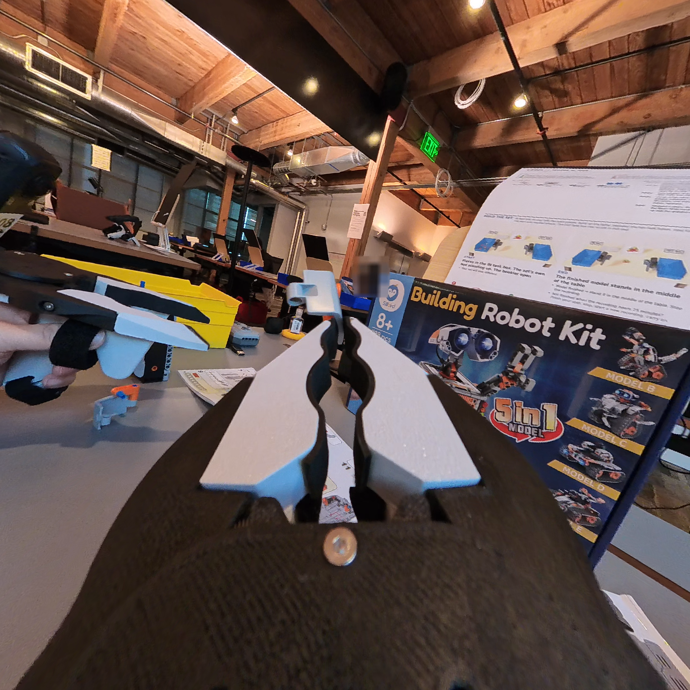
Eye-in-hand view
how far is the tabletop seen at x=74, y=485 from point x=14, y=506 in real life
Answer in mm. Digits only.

30

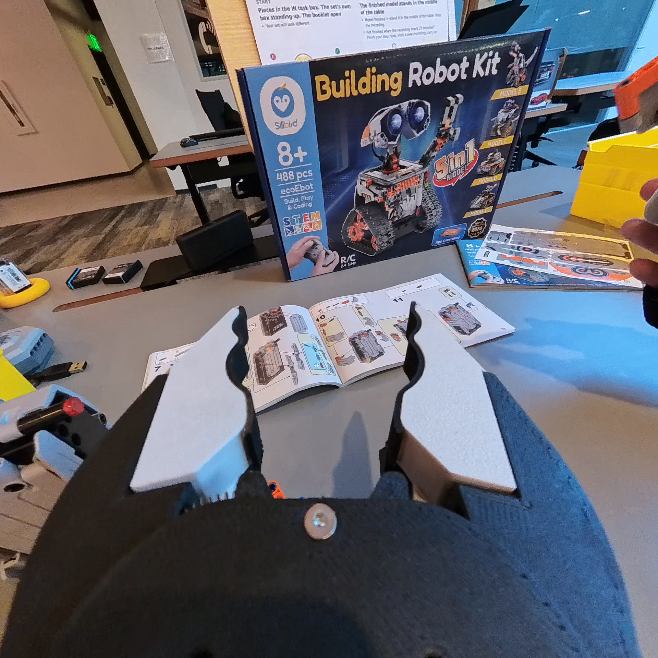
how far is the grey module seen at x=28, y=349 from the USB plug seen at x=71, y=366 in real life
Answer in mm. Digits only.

46

